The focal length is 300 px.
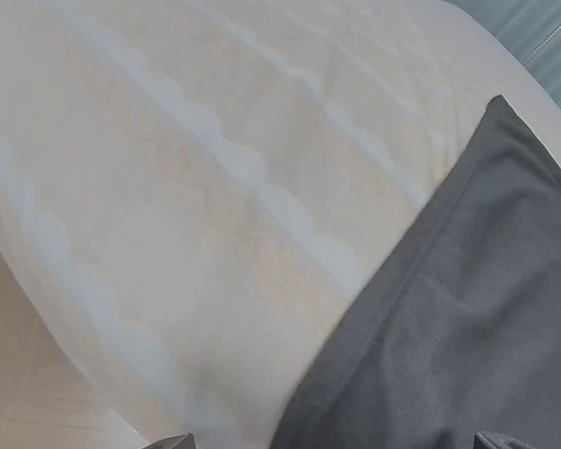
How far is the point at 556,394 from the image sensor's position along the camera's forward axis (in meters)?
0.118

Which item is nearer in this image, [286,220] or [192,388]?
[192,388]

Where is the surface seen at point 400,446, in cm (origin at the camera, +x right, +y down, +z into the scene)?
(4.2, 7.9, 8.5)

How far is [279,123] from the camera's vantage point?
0.151 metres

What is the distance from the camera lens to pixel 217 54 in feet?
0.553

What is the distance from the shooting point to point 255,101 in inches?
6.08

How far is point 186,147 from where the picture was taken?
12.6cm

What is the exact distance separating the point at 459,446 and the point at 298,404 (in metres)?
0.075

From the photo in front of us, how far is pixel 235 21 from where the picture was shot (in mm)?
199

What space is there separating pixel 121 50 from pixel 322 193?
0.129 metres

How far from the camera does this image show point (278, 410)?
8.7 centimetres

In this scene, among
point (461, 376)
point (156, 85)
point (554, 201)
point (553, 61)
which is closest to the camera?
point (461, 376)

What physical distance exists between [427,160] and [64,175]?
0.193 m

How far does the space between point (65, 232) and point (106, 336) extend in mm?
40

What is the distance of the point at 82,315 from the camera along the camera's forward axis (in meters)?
0.095

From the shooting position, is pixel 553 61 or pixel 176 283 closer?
pixel 176 283

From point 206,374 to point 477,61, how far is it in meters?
0.622

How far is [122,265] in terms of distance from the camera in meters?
0.099

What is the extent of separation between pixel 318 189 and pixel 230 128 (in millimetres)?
47

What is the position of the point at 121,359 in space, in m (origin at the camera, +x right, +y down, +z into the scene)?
(-0.055, 0.042, 0.091)

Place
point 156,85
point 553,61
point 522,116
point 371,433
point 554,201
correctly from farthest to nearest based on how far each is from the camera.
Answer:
1. point 553,61
2. point 522,116
3. point 554,201
4. point 156,85
5. point 371,433

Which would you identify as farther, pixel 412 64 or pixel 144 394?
pixel 412 64

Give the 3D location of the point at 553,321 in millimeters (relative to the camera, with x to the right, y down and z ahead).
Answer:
(188, 59, 151)
